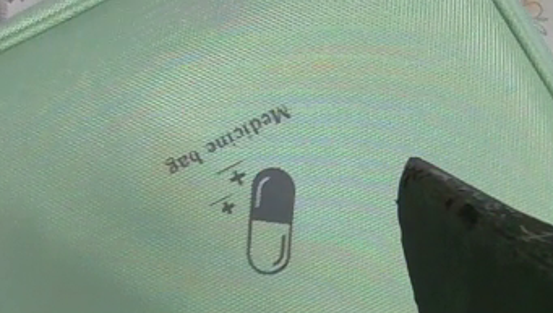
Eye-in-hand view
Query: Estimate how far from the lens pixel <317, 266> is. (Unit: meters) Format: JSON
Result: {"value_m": 0.28}
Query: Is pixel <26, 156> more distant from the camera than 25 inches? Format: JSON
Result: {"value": false}
